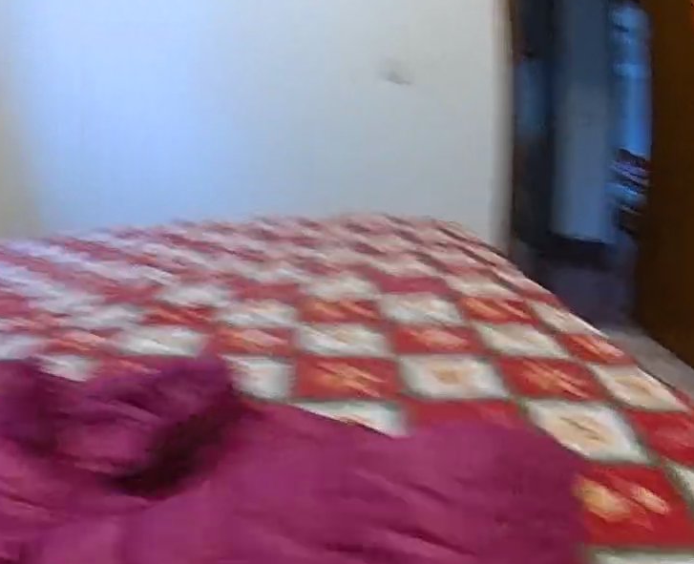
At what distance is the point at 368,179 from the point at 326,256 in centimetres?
132.1

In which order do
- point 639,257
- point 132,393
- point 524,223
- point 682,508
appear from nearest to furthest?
point 682,508, point 132,393, point 639,257, point 524,223

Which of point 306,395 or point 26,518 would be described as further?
point 306,395

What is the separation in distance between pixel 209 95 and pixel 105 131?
41.1 cm

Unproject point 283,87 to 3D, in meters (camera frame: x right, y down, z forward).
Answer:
(-0.214, -0.742, 2.117)

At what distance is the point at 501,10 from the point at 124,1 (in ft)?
4.644

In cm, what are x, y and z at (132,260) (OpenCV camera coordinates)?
(-37.6, -4.9, 99.4)

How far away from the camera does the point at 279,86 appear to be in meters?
2.113

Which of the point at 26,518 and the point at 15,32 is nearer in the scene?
the point at 26,518

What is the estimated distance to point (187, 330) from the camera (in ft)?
2.074

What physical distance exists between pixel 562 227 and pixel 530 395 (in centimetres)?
389.4

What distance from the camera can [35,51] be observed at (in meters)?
1.917

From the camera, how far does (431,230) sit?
122.5 centimetres

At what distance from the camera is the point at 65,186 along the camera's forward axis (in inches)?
81.84

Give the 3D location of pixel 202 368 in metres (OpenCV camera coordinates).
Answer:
(-0.100, 0.059, 0.395)

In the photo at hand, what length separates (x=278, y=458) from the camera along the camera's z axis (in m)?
0.337

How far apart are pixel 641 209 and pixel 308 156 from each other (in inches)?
62.75

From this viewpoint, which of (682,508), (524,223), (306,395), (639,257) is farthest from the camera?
(524,223)

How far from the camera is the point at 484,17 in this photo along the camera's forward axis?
212.4 cm

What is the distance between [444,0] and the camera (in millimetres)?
2093

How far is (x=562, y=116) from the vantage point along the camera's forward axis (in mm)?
3886

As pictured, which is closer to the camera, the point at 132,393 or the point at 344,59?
the point at 132,393

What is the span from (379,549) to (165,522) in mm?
115
